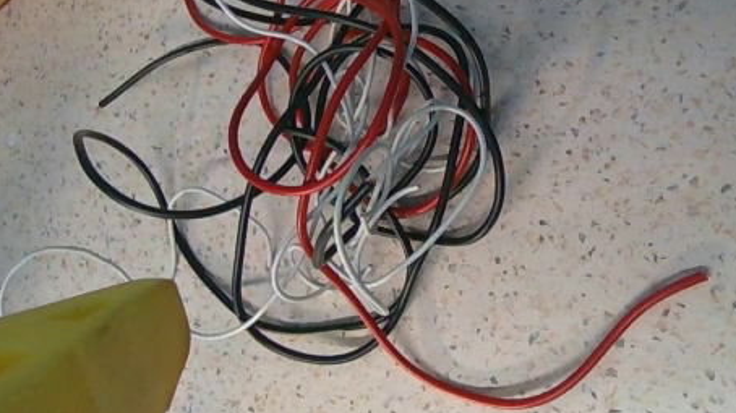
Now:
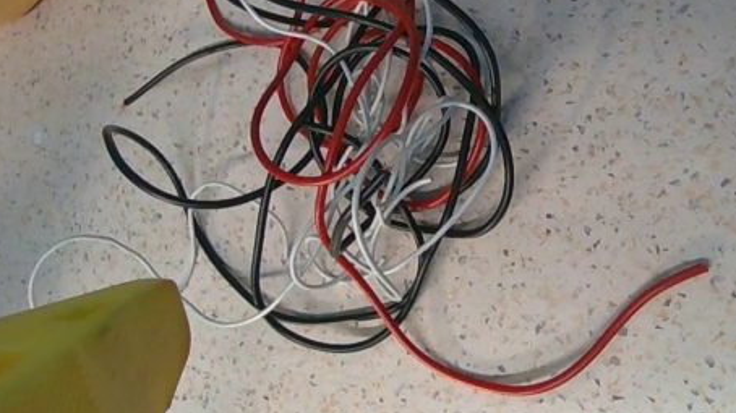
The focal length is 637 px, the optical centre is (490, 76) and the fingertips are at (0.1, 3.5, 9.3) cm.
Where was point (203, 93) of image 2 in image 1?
[182, 93]
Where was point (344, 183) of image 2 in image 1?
[328, 190]
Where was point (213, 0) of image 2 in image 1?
out of view
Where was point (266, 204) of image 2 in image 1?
[247, 213]
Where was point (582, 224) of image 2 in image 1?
[577, 231]
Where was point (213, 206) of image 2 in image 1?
[191, 216]
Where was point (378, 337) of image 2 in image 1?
[366, 348]
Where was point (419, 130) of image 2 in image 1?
[405, 134]
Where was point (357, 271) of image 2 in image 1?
[342, 280]
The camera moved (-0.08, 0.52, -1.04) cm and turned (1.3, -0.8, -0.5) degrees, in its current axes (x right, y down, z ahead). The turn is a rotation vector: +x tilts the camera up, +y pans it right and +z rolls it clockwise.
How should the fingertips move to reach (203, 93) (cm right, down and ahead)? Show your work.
Same point in image 1: (182, 93)
Lens distortion: small
With the camera's turn undone = (182, 93) rotated by (-1.3, 0.8, 0.5) degrees = (192, 105)
Disparity in y = 105 - 93 = 12 px
Pixels from centre = 105 - 76 = 29 px
Depth = (focal length * move down - pixels from centre * move ahead) / disparity = (637 * 0.52 - 29 * (-1.04)) / 12 = (331.24 - (-30.16)) / 12 = 361.4 / 12 = 30.1 cm
Right of the camera = (x - centre x) * depth / focal length = (203 - 490) * 30.1 / 637 = -13.6 cm
Down from the camera = (y - centre y) * depth / focal length = (93 - 76) * 30.1 / 637 = 0.8 cm
Offset = (right, down, depth) - fingertips = (-13.6, 0.8, 30.1) - (0.1, 3.5, 9.3) = (-13.7, -2.7, 20.8) cm
Between the fingers? no
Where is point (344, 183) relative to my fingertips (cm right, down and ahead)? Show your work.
Same point in image 1: (328, 190)
Lens distortion: small
With the camera's turn undone = (328, 190) rotated by (-1.3, 0.8, 0.5) degrees = (336, 203)
Disparity in y = 203 - 183 = 20 px
Pixels from centre = 203 - 76 = 127 px
Depth = (focal length * move down - pixels from centre * move ahead) / disparity = (637 * 0.52 - 127 * (-1.04)) / 20 = (331.24 - (-132.08)) / 20 = 463.32 / 20 = 23.2 cm
Right of the camera = (x - centre x) * depth / focal length = (344 - 490) * 23.2 / 637 = -5.3 cm
Down from the camera = (y - centre y) * depth / focal length = (183 - 76) * 23.2 / 637 = 3.9 cm
Offset = (right, down, depth) - fingertips = (-5.3, 3.9, 23.2) - (0.1, 3.5, 9.3) = (-5.4, 0.4, 13.9) cm
Between the fingers? no
